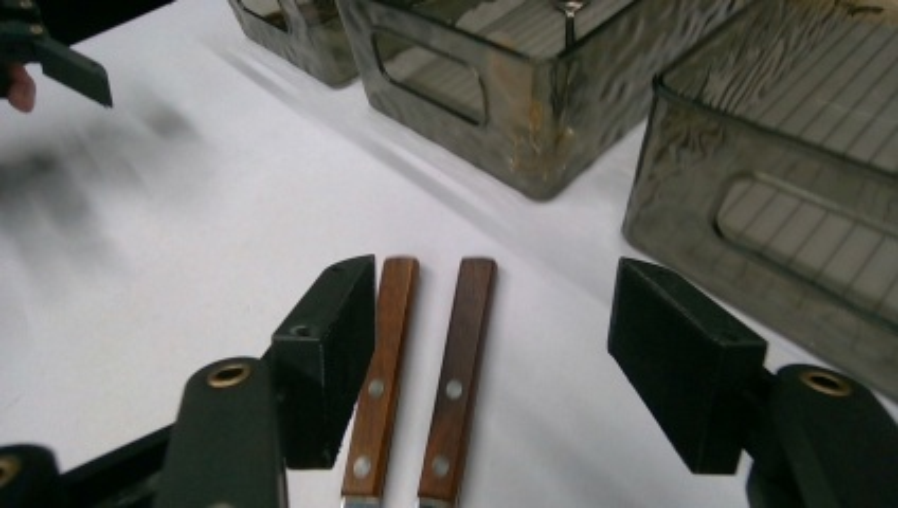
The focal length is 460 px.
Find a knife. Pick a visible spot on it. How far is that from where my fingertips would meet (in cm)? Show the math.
Where the fingertips would meet: pixel (485, 281), depth ≈ 11.2 cm
Knife: pixel (460, 373), depth ≈ 17.1 cm
Ahead = object depth - fingertip depth = 17.1 - 11.2 = 5.9 cm
Right of the fingertips ≈ -0.4 cm
Down from the fingertips ≈ 3.8 cm
Straight-line distance = √(ahead² + right² + down²) = √(5.9² + (-0.4)² + 3.8²) = 7.0 cm
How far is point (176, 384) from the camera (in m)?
0.197
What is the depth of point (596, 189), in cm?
22.6
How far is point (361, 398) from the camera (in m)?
0.168
